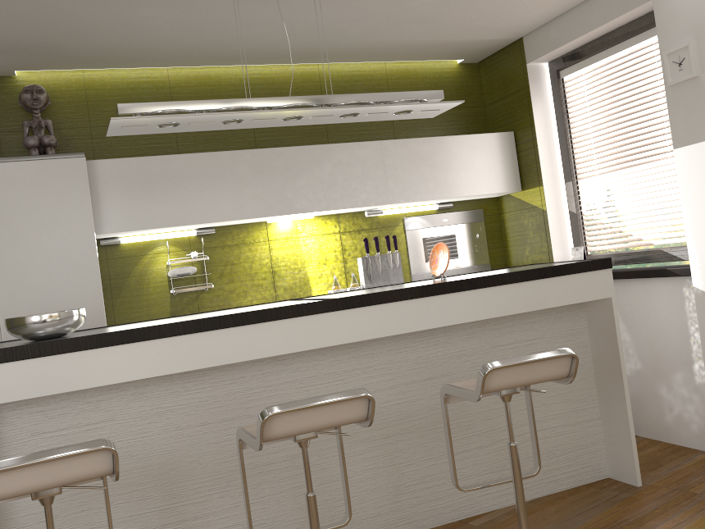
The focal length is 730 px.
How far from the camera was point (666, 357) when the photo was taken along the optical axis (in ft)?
13.8

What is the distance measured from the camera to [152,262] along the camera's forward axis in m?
4.57

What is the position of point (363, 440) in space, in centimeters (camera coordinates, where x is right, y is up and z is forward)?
(5, -80, 332)

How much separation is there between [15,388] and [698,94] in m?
3.38

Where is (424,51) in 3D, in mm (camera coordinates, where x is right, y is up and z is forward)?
(496, 1477, 5030)

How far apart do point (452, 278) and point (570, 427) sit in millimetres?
968

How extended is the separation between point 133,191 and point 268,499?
2.02 metres

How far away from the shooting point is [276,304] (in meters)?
3.35

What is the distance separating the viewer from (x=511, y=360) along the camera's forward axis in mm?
2647

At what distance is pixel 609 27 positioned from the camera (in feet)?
14.5

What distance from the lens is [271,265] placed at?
486 centimetres

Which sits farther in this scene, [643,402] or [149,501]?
[643,402]

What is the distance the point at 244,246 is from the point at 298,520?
209 cm

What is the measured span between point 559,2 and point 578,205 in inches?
53.4

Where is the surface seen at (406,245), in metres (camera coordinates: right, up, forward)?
(0.39, 0.14, 5.24)

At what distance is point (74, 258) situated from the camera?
3.96 metres

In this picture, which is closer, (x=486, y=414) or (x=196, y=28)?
(x=486, y=414)

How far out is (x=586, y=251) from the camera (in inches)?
197

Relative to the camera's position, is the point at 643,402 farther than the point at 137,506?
Yes

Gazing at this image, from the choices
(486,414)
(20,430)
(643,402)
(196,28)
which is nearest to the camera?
(20,430)

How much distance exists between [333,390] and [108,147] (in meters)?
2.30

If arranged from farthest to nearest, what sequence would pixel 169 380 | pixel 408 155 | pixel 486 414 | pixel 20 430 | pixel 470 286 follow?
1. pixel 408 155
2. pixel 486 414
3. pixel 470 286
4. pixel 169 380
5. pixel 20 430

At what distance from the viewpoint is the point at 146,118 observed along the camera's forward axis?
118 inches
